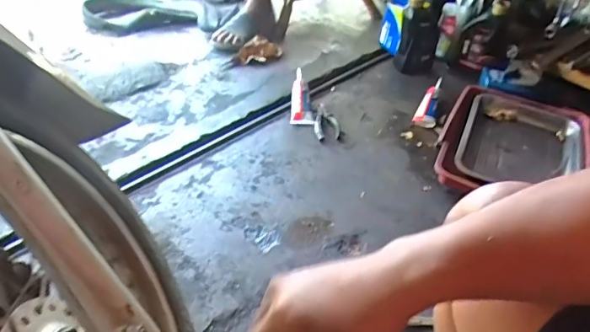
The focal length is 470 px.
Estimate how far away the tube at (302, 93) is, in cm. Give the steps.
Edge pixels: (300, 68), (300, 125)
True span ≈ 15.0 cm
Span in the image = 125 - 68 = 57 px
Depth = focal length × true span / span in the image = 470 × 15.0 / 57 = 123.7 cm
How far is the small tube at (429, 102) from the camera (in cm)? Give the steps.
Edge pixels: (439, 77), (430, 128)
True span ≈ 13.8 cm
Span in the image = √((439 - 430)² + (128 - 77)²) = 52 px
Depth = focal length × true span / span in the image = 470 × 13.8 / 52 = 124.7 cm
